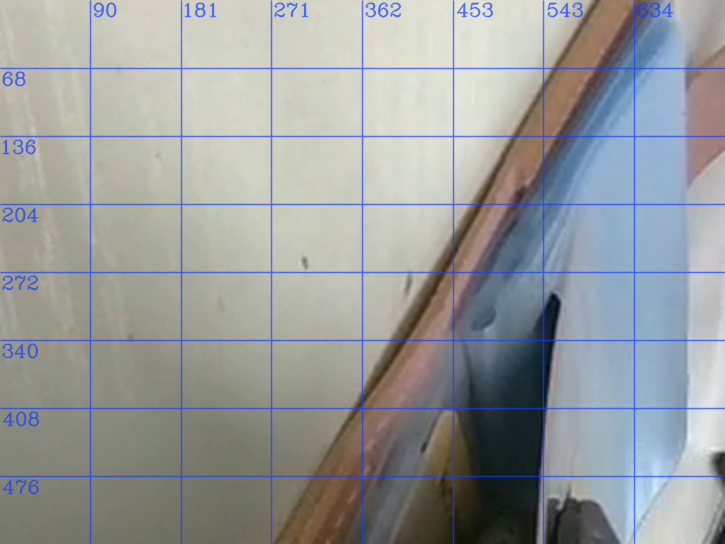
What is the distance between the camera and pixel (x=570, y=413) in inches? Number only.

6.2

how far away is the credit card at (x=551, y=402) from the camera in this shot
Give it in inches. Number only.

5.9

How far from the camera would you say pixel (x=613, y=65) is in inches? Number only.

6.3

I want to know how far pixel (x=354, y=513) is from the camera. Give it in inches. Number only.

4.5

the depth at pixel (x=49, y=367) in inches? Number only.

3.0

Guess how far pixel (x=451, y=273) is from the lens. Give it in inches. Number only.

5.1

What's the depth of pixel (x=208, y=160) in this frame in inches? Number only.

3.5

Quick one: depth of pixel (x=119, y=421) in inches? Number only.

3.3

